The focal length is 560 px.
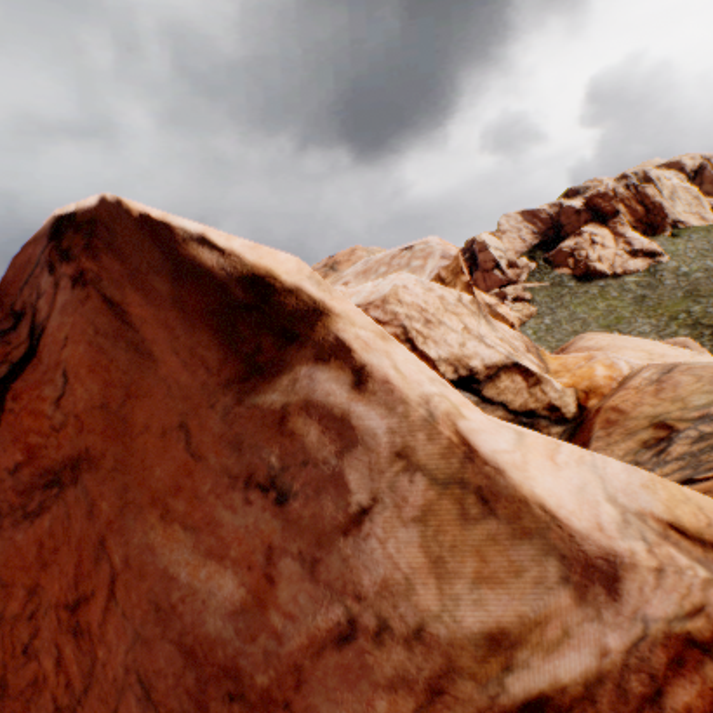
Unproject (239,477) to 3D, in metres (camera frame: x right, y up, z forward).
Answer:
(-1.05, -1.09, 4.83)

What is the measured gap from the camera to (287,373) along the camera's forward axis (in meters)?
4.90

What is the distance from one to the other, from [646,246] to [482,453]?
292 feet

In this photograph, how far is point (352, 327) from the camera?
16.4 feet

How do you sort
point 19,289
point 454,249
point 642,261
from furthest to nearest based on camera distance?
point 642,261, point 454,249, point 19,289

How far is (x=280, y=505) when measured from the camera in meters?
4.62

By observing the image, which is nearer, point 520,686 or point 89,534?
point 520,686

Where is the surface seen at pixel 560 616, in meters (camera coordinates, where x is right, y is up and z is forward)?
(1.49, -1.91, 4.00)

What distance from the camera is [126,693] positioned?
4927 millimetres

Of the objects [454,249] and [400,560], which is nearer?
[400,560]

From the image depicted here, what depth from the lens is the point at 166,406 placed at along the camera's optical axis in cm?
539

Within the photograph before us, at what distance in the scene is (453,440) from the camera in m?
4.41

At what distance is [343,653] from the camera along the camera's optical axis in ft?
13.8

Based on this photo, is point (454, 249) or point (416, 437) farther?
point (454, 249)

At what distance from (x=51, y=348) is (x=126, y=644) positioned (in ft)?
11.4

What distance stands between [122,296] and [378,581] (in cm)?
387

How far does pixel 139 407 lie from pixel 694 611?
5101 mm

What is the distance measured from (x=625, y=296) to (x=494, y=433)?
80109mm

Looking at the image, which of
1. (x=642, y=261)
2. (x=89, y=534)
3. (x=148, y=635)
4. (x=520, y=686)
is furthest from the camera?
(x=642, y=261)

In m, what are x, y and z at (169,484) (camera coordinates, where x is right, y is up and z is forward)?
(-1.78, -1.22, 5.13)

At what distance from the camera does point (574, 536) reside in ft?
13.4

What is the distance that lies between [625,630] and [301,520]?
2.55 m

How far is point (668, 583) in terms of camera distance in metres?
4.10
